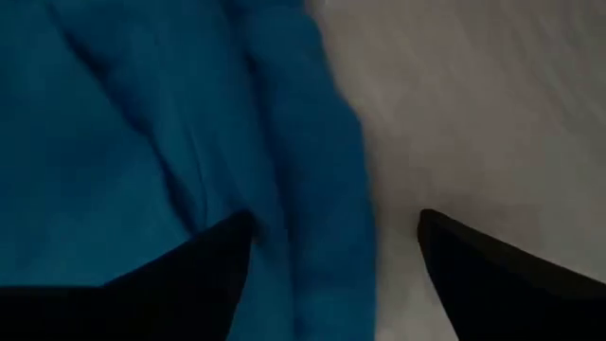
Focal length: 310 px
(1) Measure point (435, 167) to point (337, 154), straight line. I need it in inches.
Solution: About 1.5 in.
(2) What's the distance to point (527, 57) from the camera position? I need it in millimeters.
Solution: About 111 mm.
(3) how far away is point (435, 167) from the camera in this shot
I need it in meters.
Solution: Approximately 0.117 m.
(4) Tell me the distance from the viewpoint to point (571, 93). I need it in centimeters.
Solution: Close to 10.9 cm.
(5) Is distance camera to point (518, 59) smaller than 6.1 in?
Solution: Yep.
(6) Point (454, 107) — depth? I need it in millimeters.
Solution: That's 116 mm.
